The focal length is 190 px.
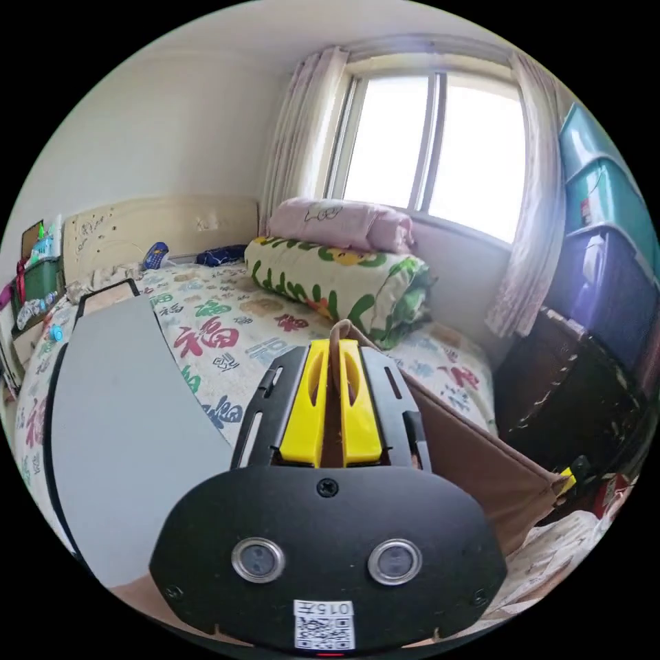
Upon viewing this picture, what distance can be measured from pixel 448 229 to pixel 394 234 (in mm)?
575

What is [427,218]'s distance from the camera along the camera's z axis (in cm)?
108.6

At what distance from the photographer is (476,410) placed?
1.826 feet

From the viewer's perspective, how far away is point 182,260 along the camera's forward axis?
4.836ft

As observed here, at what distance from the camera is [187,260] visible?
1502 mm

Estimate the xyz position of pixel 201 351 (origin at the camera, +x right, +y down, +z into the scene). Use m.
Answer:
(-0.443, 0.053, 0.564)

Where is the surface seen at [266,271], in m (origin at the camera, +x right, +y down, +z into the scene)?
(-0.386, -0.377, 1.062)

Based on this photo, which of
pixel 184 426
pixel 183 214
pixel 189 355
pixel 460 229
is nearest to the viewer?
pixel 184 426

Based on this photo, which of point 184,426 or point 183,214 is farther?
point 183,214

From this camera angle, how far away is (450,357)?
0.814 metres

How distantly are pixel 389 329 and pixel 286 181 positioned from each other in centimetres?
173.5

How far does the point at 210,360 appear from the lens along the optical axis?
544 mm

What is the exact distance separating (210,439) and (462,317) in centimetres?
141.2

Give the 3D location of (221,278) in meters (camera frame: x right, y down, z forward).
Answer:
(-0.799, -0.414, 1.229)

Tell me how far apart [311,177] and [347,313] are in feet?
4.915

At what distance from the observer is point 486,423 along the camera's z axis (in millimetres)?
507

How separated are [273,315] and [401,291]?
23.10 inches

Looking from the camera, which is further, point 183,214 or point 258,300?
point 183,214

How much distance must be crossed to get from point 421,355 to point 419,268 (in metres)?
0.404

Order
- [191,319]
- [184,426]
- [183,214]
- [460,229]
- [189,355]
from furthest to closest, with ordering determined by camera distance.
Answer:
1. [183,214]
2. [460,229]
3. [191,319]
4. [189,355]
5. [184,426]

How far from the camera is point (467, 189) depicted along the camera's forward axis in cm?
97.8

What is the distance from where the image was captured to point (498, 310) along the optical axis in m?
0.867
